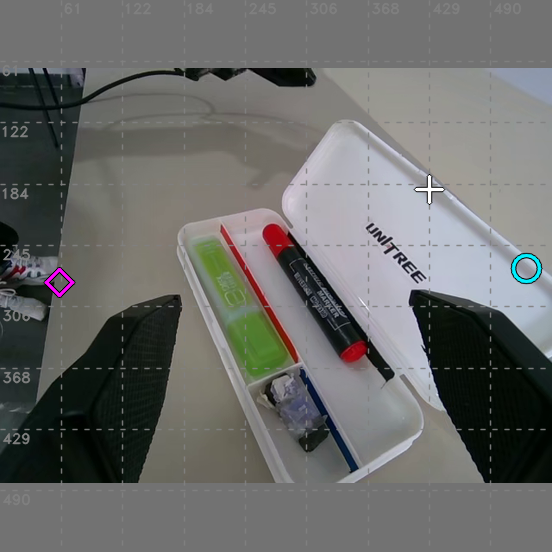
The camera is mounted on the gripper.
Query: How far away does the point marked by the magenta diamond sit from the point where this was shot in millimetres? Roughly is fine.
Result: 246
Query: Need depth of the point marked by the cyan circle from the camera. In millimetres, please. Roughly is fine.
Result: 171
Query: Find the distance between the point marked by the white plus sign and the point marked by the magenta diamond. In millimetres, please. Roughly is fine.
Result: 260
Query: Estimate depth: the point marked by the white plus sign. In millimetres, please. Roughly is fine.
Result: 206
